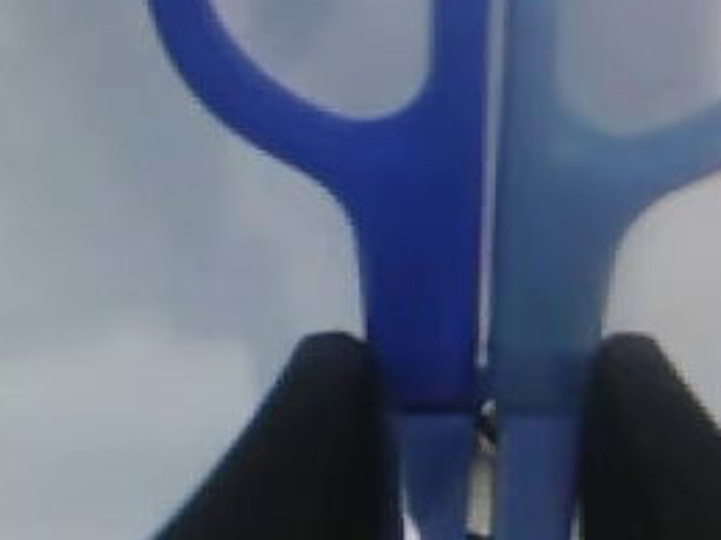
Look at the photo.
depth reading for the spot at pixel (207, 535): 89 millimeters
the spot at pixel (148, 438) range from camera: 159 millimeters
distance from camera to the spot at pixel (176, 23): 101 millimeters
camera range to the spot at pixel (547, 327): 109 millimeters
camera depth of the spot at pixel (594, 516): 109 millimeters
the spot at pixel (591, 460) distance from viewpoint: 109 millimeters
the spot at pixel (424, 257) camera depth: 106 millimeters
